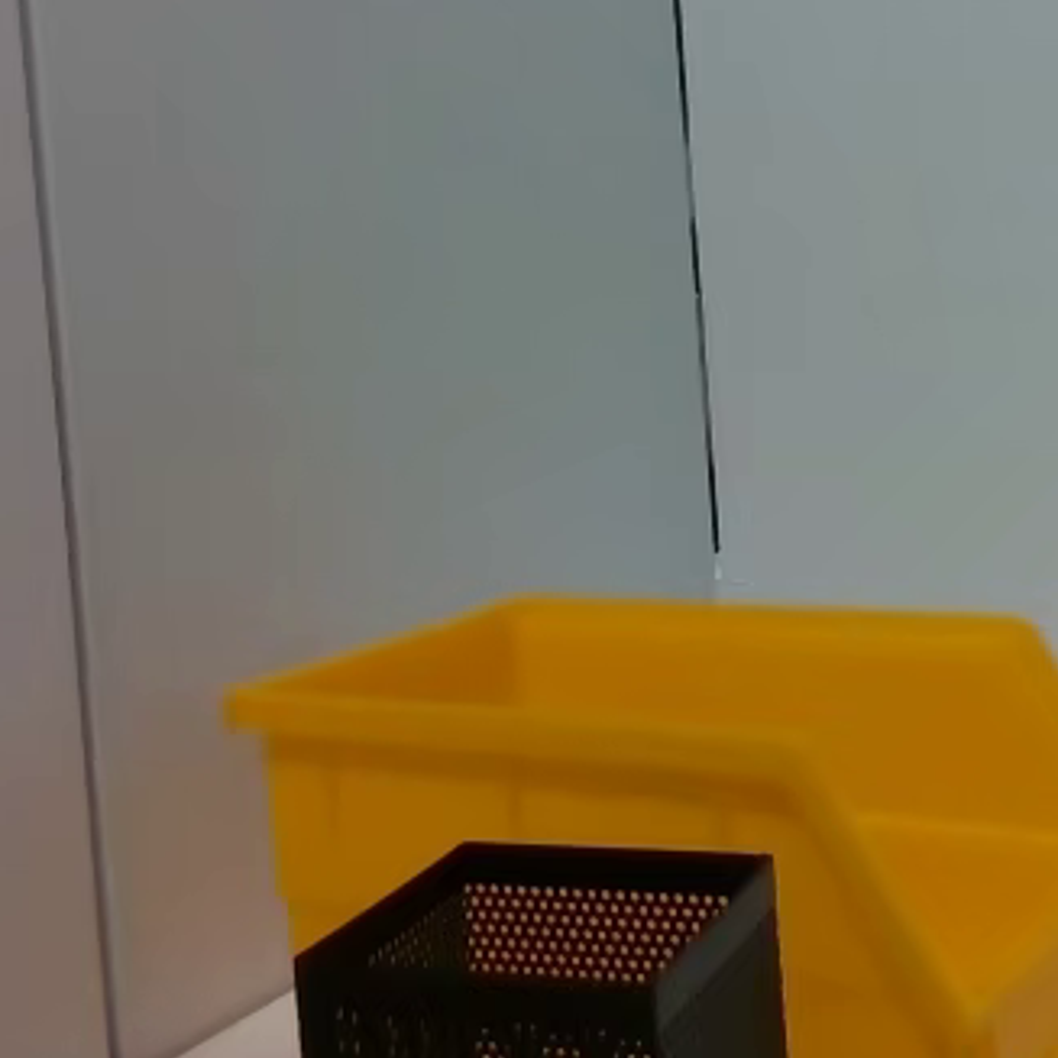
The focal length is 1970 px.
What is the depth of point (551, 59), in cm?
82.4
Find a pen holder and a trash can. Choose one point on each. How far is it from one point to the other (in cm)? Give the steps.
Pen holder: at (541, 988), depth ≈ 34.0 cm
Trash can: at (749, 804), depth ≈ 46.2 cm
Difference across the image ≈ 4.3 cm
Depth difference = 46.2 - 34.0 = 12.2 cm
Total distance = √(difference across the image² + depth difference²) = √(4.3² + 12.2²) = 12.9 cm
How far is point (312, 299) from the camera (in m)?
0.679
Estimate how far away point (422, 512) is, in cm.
72.8
